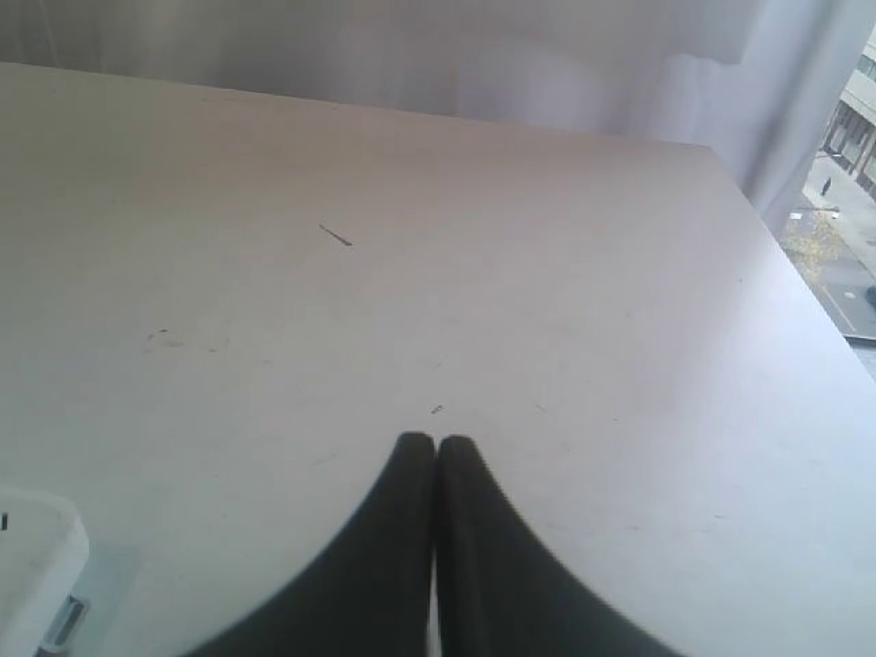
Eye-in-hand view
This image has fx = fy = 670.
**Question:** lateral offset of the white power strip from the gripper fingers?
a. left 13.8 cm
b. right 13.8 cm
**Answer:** a

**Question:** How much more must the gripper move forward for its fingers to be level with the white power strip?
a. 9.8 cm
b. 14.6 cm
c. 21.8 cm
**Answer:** a

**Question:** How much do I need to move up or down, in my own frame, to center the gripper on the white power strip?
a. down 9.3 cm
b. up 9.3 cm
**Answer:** a

